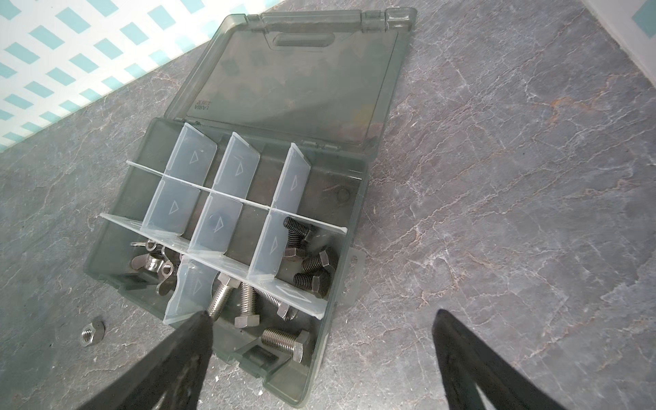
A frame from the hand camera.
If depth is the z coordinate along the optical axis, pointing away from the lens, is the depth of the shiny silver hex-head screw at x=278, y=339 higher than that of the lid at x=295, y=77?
No
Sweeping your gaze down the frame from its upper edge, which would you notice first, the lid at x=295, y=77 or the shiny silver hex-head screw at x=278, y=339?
The lid
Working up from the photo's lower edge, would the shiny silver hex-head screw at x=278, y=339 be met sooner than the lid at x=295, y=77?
Yes
